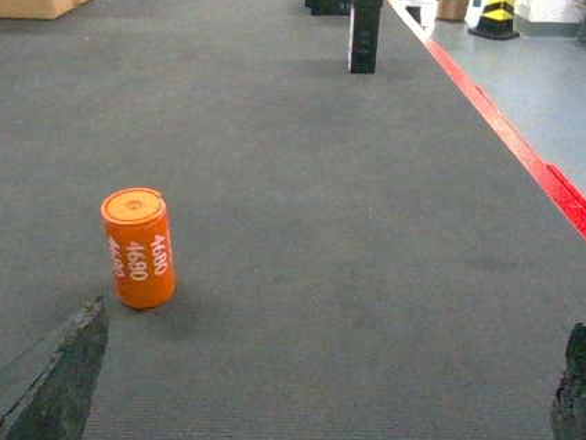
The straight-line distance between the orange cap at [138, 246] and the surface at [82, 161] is 28.0cm.
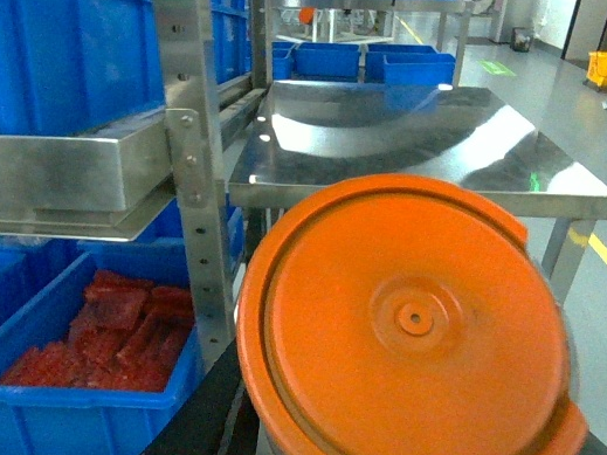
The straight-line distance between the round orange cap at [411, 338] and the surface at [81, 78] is 56.0cm.
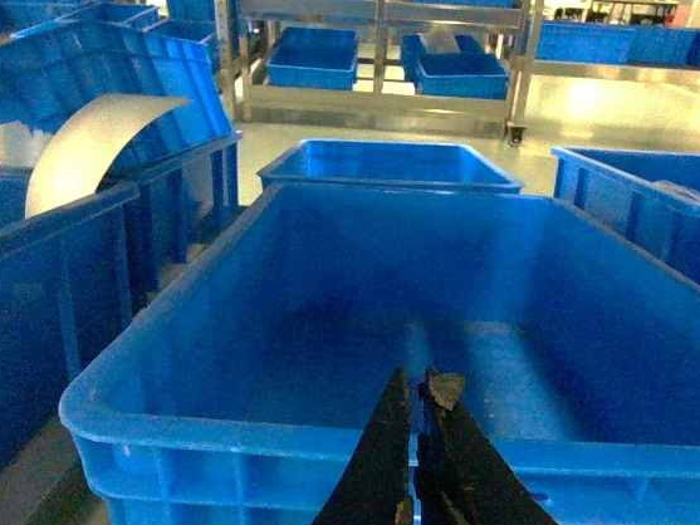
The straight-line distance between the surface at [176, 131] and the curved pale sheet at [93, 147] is 21.0cm.
